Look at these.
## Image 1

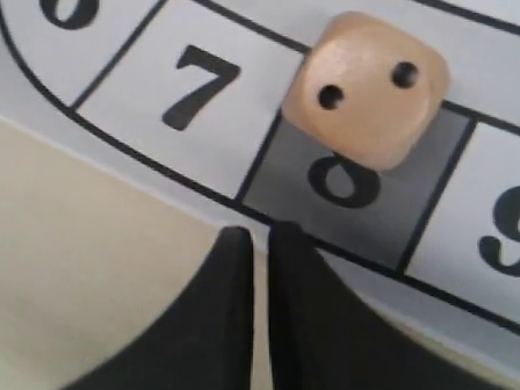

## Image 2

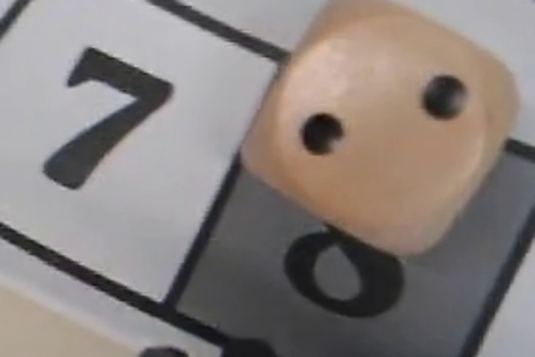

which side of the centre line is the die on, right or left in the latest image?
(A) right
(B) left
A
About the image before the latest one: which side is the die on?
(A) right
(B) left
A
